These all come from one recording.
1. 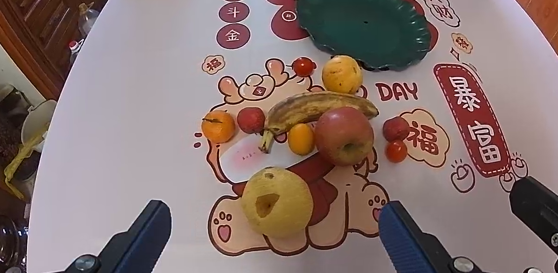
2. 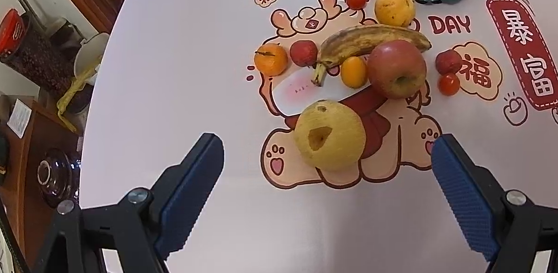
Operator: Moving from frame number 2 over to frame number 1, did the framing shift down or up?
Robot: up
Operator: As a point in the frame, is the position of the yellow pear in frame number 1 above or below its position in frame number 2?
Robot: below
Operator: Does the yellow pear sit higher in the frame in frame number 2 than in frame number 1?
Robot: yes
